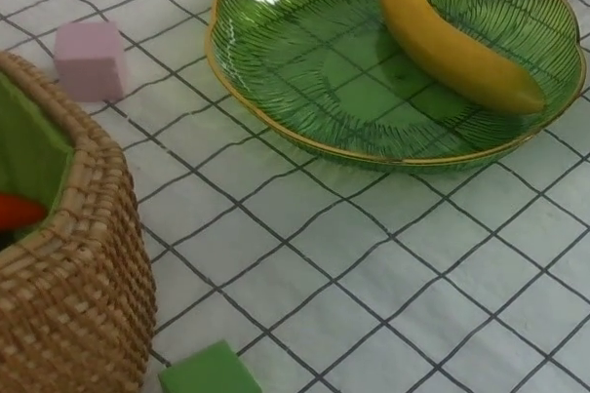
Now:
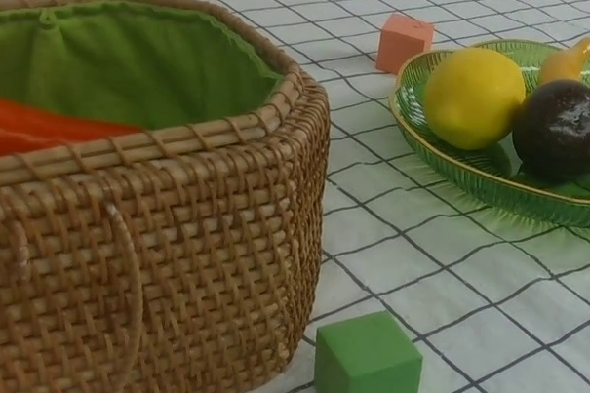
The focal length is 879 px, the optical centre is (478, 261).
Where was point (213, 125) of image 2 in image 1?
[7, 255]
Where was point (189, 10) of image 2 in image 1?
out of view
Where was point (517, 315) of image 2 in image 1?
[356, 289]
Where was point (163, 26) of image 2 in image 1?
out of view
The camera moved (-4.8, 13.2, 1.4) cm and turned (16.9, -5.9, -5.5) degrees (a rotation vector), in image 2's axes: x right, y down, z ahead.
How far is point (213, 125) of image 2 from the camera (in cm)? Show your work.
Same point in image 1: (7, 255)
Lens distortion: small
Without the rotation = (7, 255) rotated by (-16.9, 5.9, 5.5) degrees = (95, 474)
Shift in y = 474 - 125 = 349 px
Pixels from centre = 474 - 261 = 213 px
Depth = (focal length * move down - pixels from centre * move ahead) / shift = (879 * 13.2 - 213 * 1.4) / 349 = (11602.8 - 298.2) / 349 = 11304.6 / 349 = 32.4 cm
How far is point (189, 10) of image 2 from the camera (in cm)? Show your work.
Same point in image 1: out of view, so can't triangulate
Estimated depth ≈ 41.8 cm
